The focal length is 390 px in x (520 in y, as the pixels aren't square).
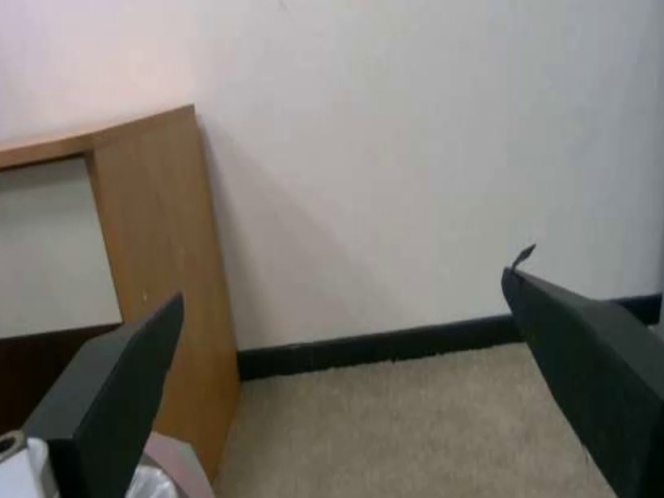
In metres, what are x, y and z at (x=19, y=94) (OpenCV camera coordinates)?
(-0.586, -0.218, 0.704)

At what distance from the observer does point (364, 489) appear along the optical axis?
60.1 cm

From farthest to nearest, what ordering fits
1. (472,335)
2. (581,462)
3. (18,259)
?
(472,335) > (581,462) > (18,259)

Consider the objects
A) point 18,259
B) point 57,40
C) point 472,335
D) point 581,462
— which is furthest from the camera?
point 472,335

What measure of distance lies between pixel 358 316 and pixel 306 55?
0.395 m

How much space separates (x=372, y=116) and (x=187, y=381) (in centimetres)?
46.1

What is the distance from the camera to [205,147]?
2.395ft

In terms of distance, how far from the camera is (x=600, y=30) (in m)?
0.683

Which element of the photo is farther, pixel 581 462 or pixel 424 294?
pixel 424 294

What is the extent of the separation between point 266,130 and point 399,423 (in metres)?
0.464

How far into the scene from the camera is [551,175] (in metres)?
0.747

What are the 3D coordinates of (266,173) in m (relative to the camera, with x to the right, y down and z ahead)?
(-0.125, -0.108, 0.743)

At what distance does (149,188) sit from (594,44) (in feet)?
2.433

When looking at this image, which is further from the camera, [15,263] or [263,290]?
[263,290]

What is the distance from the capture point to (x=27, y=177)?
0.403 meters

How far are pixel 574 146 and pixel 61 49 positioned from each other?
94.4cm

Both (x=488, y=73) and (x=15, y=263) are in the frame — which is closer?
(x=15, y=263)

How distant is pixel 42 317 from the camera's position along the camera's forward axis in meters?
0.447

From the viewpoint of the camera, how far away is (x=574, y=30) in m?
0.683

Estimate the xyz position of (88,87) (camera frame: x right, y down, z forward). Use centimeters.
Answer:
(-44.9, -22.4, 70.2)

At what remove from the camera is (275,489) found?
2.020 ft

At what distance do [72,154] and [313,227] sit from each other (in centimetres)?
44.4

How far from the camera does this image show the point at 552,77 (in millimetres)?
703
